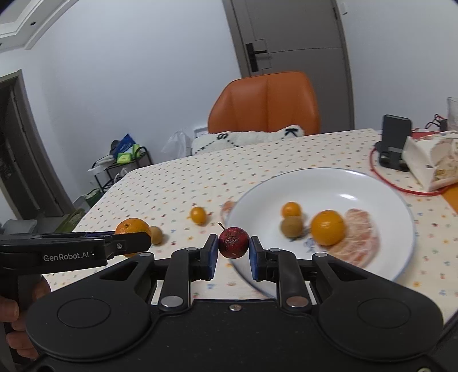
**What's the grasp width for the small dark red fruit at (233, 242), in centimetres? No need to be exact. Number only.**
2

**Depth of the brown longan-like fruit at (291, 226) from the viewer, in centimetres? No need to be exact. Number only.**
23

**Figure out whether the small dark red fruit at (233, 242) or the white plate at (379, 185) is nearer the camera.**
small dark red fruit

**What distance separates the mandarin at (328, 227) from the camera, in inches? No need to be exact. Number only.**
8

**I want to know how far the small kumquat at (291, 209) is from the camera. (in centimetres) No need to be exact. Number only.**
25

